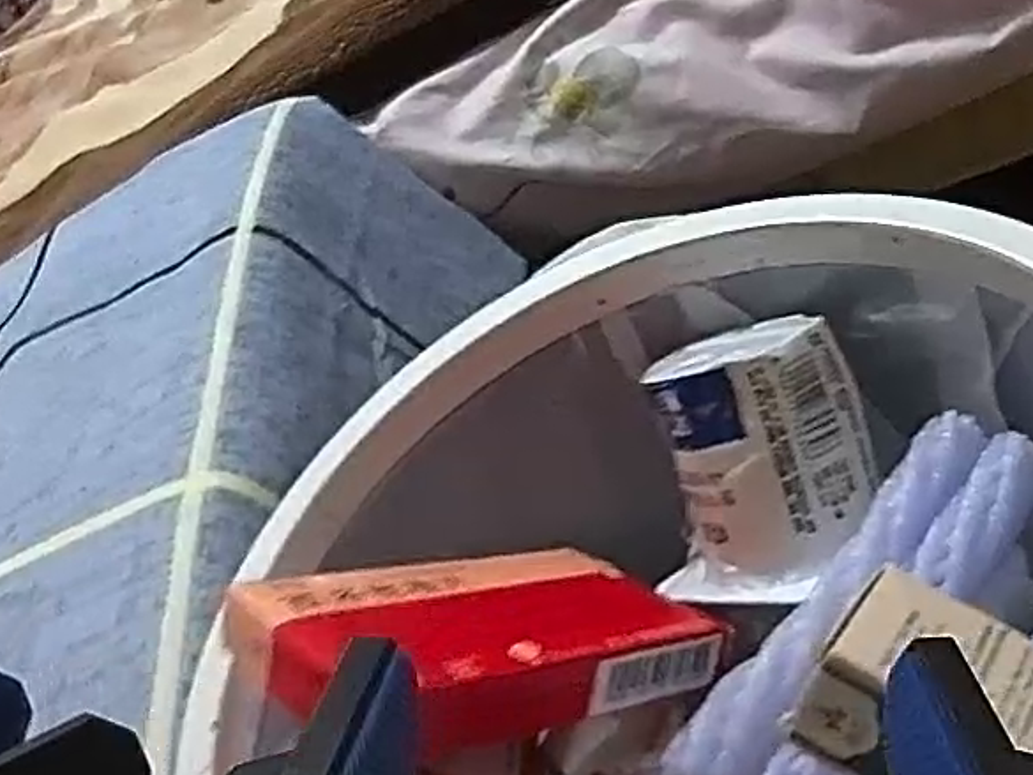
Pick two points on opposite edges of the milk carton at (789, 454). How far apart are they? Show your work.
Real size: about 4.9 cm
Opposite edges: (681, 486), (869, 432)
Apparent size = sqrt((869 - 681)^2 + (486 - 432)^2) = 196 px
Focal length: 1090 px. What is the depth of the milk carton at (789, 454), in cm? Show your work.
Depth = focal length * real size / apparent size = 1090 * 4.9 / 196 = 27.2 cm
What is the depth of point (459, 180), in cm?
60.5
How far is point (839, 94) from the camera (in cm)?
58.0
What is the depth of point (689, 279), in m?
0.293
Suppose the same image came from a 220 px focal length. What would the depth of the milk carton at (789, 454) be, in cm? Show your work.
Depth = focal length * real size / apparent size = 220 * 4.9 / 196 = 5.5 cm
